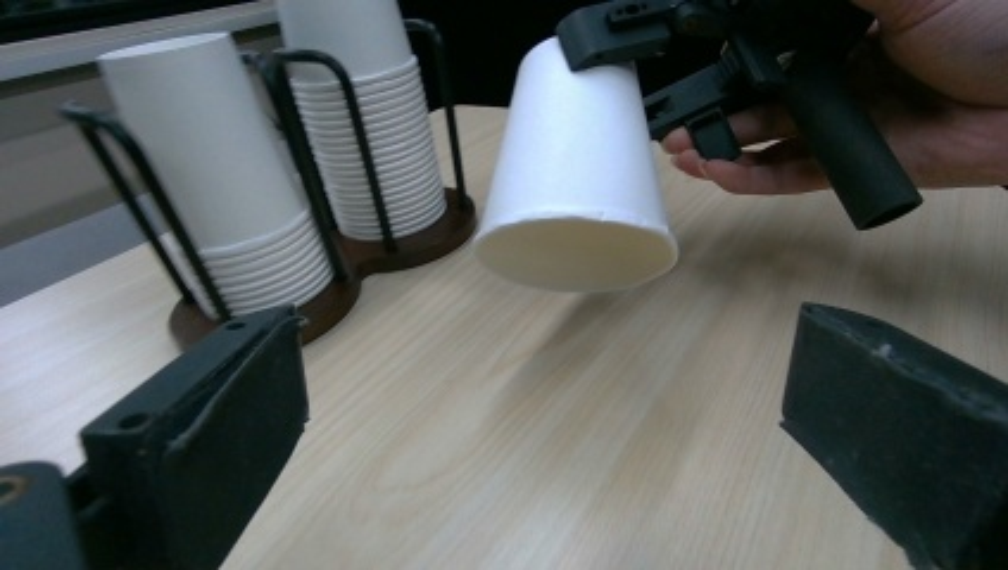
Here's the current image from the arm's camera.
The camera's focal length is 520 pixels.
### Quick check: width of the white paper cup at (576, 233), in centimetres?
About 6.1 centimetres

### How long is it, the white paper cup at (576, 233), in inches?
About 3.6 inches

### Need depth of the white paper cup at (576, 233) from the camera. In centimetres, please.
About 17.8 centimetres

